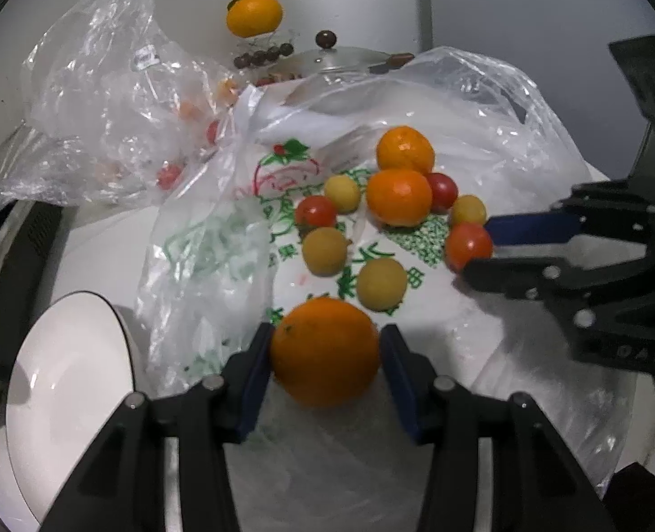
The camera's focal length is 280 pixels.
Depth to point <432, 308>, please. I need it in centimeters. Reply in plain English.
I'd estimate 13.5 cm.
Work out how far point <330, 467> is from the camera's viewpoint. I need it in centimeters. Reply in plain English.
Estimated at 9.2 cm.
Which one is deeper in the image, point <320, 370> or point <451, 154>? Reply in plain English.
point <451, 154>
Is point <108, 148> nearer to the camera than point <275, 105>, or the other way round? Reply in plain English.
Point <275, 105> is in front.
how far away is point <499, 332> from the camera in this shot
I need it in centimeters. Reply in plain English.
Somewhere near 11.9 cm.
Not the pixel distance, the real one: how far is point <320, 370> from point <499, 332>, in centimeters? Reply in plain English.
Best guess: 9.7 cm.
